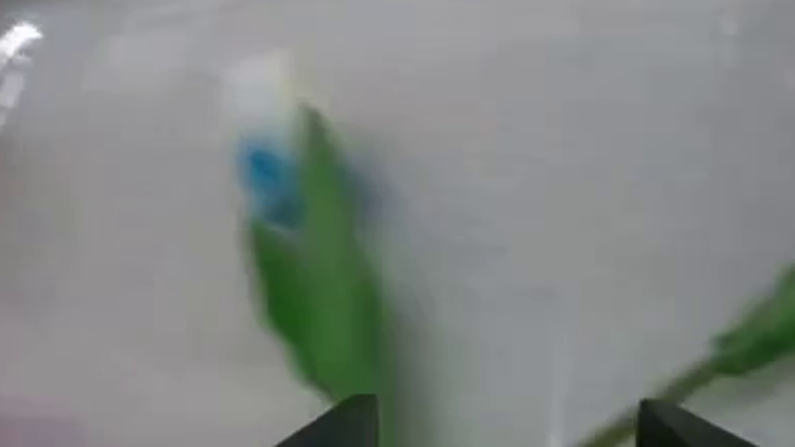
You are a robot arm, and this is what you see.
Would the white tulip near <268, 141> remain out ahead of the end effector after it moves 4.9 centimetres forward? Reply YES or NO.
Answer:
YES
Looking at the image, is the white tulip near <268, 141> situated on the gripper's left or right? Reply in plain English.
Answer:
Left, that's it.
